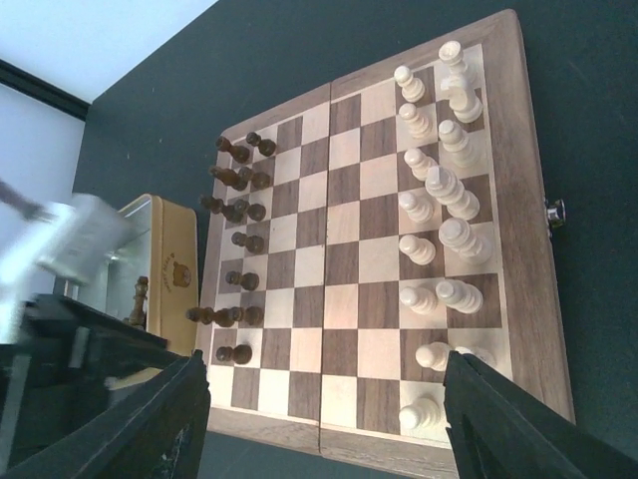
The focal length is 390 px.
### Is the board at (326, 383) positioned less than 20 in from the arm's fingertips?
yes

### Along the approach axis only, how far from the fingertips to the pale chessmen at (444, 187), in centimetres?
Approx. 12.0 cm.

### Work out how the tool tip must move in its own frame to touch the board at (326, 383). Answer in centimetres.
0.3 cm right, then 13.0 cm down, then 12.3 cm forward.

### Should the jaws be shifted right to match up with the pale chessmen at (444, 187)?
yes

